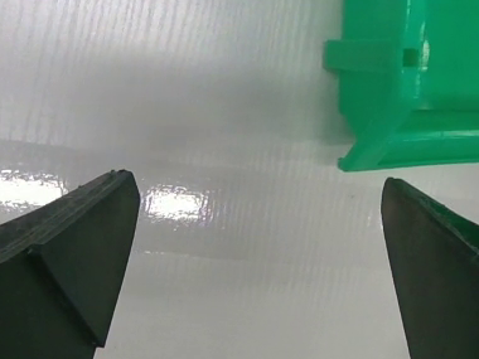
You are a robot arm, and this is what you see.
Determine the axial distance between the fingertips and the green bin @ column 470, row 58.
12.8cm

Test item: indicate whether the green bin is located left or right of the gripper.
Right

